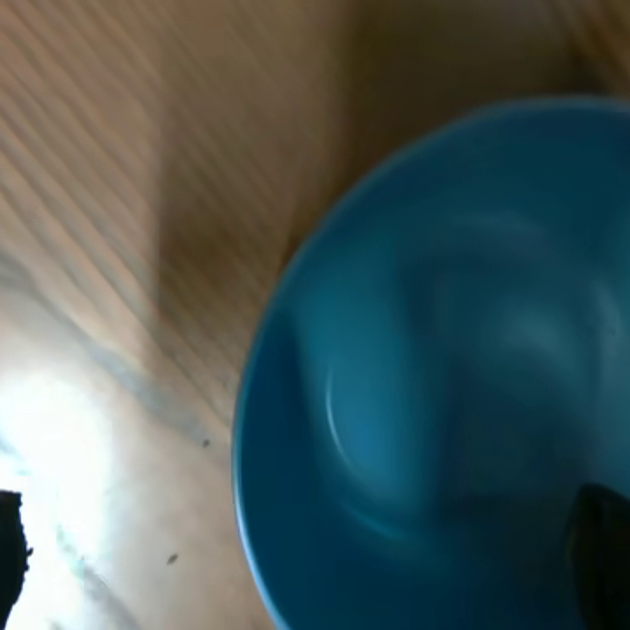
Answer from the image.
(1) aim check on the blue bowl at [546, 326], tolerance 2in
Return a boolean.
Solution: false
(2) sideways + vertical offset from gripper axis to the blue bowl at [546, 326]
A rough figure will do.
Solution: Move 0.09m right and 0.02m down.
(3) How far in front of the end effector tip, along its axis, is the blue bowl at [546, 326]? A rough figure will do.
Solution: Around 0.11m forward.
